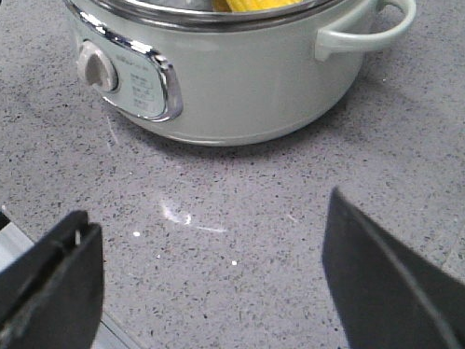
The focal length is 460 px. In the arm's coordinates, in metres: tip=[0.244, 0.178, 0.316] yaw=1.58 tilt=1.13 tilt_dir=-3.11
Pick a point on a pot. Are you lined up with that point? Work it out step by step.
Pot: pixel (202, 76)
Where the gripper would land if it went straight down: below the image
Error right in the image ~ -0.008 m
Error up in the image ~ 0.164 m
Image right, in the arm's axes = (cos(yaw), sin(yaw)) = (cos(1.58), sin(1.58)) = (-0.009, 1.000)
Image up, in the arm's axes = (-sin(yaw), cos(yaw)) = (-1.000, -0.009)
Move = error right * image right + error up * image up = -0.008 * (-0.009, 1.000) + 0.164 * (-1.000, -0.009) = (-0.164, -0.009) m
New position = tip + move = (0.244, 0.178) + (-0.164, -0.009) = (0.080, 0.169) m
Length of the move = sqrt((-0.164)**2 + (-0.009)**2) = 0.164 m
Lined up (within 0.02 m)? 0.164 >= 0.02, so no
